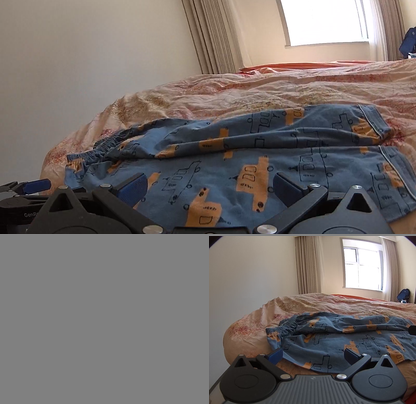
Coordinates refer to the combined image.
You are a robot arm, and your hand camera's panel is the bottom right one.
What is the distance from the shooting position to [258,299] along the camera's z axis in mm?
1352

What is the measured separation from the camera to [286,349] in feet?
0.79

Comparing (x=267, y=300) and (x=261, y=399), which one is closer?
(x=261, y=399)

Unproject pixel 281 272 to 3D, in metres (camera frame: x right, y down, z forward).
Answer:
(-0.709, -1.188, 1.827)

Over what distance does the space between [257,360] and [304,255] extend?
2.98 metres

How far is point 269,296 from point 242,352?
1.63 metres

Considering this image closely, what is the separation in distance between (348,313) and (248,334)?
1.511 feet

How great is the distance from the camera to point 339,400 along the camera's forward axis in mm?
38

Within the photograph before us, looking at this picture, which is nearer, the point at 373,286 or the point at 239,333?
the point at 239,333

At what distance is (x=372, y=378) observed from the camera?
0.05m

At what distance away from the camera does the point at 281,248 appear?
5.174 feet

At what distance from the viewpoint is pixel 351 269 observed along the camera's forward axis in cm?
270.5

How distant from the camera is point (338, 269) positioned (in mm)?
2331

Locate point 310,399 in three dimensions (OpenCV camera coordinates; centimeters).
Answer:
(-0.2, 3.9, 4.0)

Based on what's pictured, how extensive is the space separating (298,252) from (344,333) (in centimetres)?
296.4

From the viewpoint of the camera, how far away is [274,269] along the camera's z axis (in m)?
1.57

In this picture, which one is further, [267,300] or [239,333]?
[267,300]
